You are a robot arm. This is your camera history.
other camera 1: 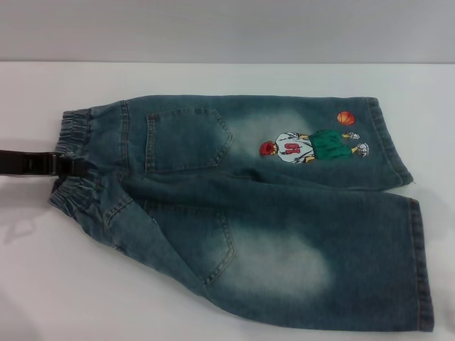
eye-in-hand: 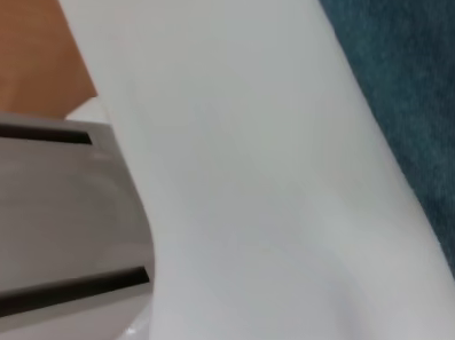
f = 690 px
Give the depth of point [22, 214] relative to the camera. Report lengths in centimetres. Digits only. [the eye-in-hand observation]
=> 56.1
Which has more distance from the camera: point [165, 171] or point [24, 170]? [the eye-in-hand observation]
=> point [24, 170]
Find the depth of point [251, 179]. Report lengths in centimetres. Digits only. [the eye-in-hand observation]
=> 23.8
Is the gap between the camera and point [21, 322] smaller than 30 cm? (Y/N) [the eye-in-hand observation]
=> N
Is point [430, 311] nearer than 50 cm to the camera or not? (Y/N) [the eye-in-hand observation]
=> Y
